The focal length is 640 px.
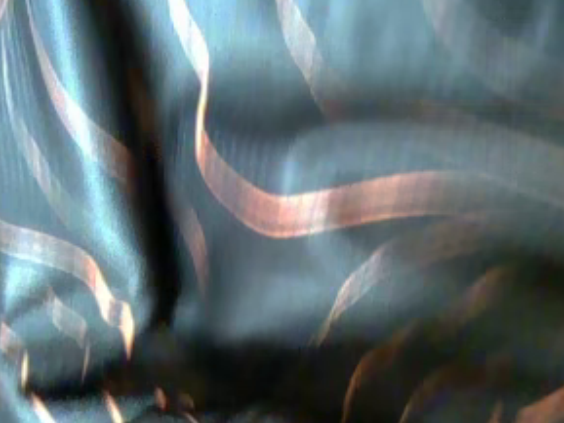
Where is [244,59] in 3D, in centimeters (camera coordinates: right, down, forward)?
(-0.7, -3.0, 12.8)

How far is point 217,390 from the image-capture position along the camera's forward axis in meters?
0.152

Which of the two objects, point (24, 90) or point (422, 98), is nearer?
point (422, 98)

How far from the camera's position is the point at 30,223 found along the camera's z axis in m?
0.153

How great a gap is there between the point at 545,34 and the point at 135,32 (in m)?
0.080

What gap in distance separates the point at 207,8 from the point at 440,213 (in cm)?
6.0

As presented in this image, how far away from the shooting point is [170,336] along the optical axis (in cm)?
15.5

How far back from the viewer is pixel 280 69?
126mm

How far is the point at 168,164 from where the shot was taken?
145mm

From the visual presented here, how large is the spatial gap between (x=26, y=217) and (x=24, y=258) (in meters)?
0.011

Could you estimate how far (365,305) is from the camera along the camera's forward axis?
133 millimetres

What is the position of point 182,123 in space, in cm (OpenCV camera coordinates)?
(-2.1, -1.9, 14.0)

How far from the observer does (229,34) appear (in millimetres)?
128

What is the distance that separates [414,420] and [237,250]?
0.053 m

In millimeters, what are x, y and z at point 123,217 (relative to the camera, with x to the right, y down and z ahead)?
(-36, 2, 144)

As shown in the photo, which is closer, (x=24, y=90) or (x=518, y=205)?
(x=518, y=205)

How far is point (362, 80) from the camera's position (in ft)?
0.396

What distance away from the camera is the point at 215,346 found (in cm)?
15.0

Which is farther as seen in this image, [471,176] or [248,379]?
[248,379]

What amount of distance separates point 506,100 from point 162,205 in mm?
79

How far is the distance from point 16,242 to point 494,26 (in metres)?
0.118
